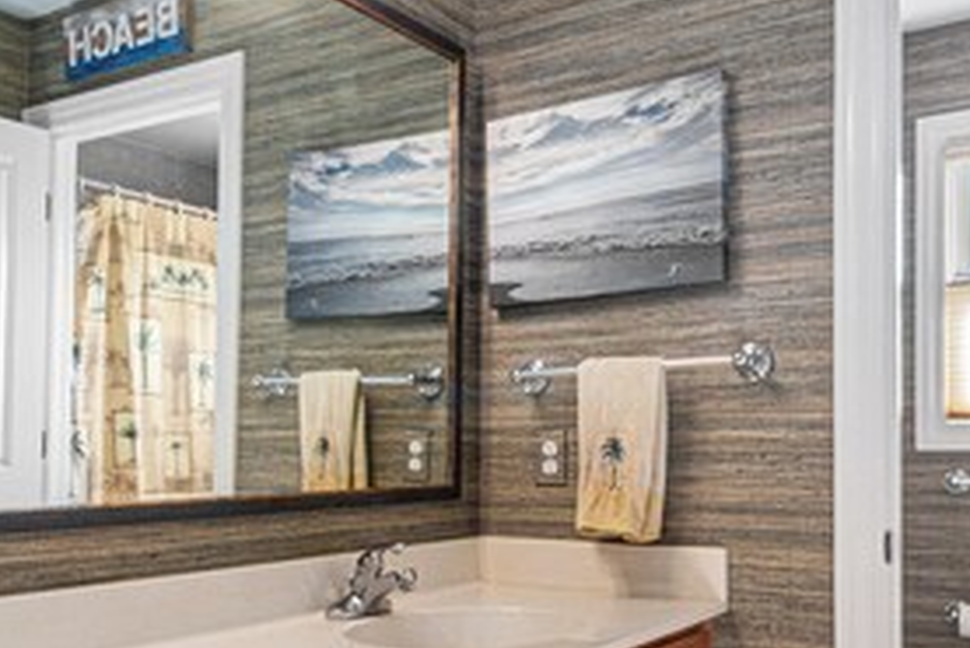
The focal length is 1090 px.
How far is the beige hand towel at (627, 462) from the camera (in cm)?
206.1
